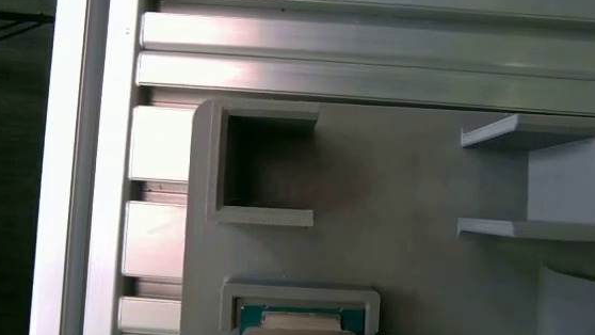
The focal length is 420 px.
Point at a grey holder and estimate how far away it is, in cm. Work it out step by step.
Position in the image: (569, 152)
Edge pixels: (537, 238), (540, 116)
Apparent size = √((540 − 537)² + (238 − 116)²) = 122 px
Physical size ≈ 3.8 cm
Depth = focal length × physical size / apparent size = 420 × 3.8 / 122 = 13.1 cm
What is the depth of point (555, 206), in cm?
15.0
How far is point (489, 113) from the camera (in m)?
0.168
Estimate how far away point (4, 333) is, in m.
1.010
